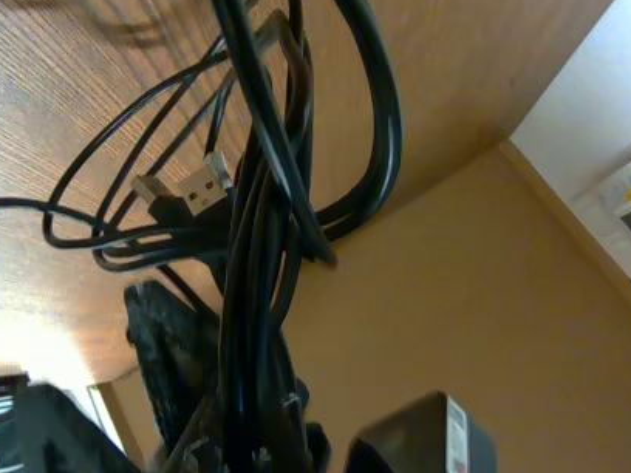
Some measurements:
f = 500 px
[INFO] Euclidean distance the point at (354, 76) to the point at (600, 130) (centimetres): 46.2
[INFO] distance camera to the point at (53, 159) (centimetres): 23.8
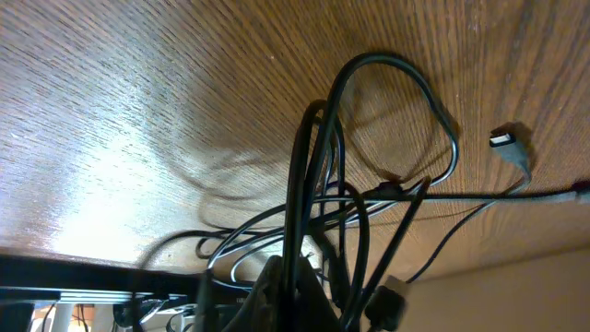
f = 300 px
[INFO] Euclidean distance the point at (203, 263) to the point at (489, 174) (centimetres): 26.1
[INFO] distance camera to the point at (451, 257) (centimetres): 51.2
